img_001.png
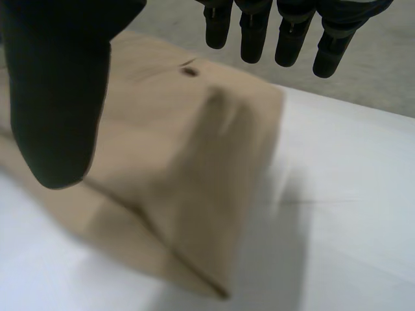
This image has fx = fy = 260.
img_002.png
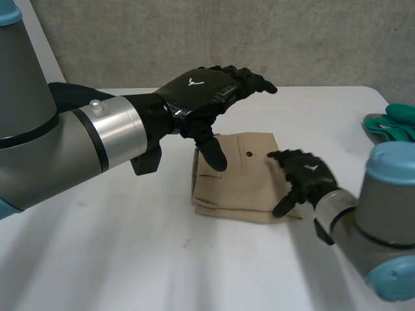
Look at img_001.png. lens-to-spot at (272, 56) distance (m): 0.657
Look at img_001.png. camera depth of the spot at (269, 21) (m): 0.627
